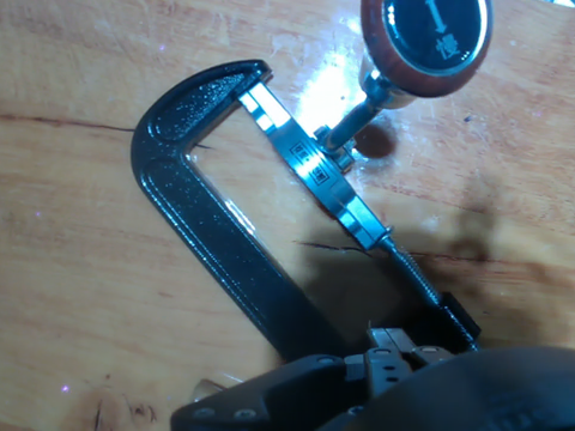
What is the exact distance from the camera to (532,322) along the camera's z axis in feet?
1.407

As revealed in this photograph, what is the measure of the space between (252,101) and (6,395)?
33.1 cm

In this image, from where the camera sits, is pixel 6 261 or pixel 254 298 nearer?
pixel 254 298

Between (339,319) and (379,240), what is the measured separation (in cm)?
8.0

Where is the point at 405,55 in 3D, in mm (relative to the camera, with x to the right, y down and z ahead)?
(36, -49, 168)

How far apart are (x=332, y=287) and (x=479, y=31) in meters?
0.297

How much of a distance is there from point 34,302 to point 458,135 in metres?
0.375

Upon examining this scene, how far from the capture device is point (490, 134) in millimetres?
418

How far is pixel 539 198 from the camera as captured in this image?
419mm

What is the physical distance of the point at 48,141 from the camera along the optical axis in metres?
0.449

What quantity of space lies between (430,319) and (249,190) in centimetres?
17.7

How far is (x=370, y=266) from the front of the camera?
1.429 feet

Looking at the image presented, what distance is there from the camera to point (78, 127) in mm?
446

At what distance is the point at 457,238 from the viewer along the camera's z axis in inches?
16.83

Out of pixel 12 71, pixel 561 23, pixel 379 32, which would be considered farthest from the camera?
pixel 12 71

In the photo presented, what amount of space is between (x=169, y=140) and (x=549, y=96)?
293 millimetres

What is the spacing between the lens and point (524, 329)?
1.411 feet

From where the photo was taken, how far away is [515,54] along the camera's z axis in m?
0.412

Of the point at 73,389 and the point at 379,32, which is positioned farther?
the point at 73,389

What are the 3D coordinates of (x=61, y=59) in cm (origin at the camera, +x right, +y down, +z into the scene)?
(-18.2, -12.6, 44.3)

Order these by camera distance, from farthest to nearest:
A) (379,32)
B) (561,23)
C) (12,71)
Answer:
(12,71), (561,23), (379,32)

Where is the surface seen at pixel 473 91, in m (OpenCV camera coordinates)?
(0.143, -0.095, 0.416)

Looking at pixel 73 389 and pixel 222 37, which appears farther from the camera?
pixel 73 389
